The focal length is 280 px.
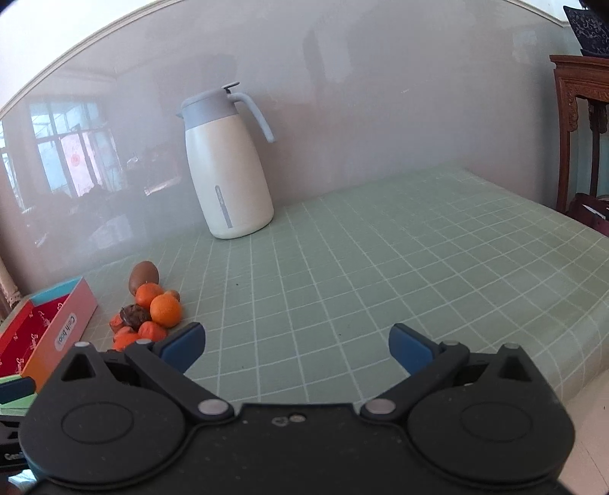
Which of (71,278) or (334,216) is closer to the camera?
(334,216)

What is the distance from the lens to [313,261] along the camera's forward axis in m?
0.358

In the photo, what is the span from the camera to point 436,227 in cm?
35.7

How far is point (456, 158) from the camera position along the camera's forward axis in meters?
0.593

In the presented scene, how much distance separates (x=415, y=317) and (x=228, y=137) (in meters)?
0.374

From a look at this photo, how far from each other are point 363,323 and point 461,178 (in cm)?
44.3

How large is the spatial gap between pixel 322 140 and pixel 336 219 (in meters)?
0.201

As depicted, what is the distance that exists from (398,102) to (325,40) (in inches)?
8.19

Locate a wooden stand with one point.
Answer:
[565,114]

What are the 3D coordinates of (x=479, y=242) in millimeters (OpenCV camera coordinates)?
(222, -20, 298)

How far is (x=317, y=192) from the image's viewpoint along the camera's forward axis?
59.1 cm

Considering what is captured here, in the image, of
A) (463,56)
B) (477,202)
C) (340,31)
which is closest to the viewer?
(477,202)

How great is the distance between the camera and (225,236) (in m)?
0.478

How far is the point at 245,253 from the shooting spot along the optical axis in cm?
42.3

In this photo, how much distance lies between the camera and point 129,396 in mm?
52

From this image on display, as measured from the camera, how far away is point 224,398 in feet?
0.658

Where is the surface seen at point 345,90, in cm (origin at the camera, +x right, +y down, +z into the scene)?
(9.5, -34.5, 50.3)

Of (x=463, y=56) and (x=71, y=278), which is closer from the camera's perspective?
(x=463, y=56)
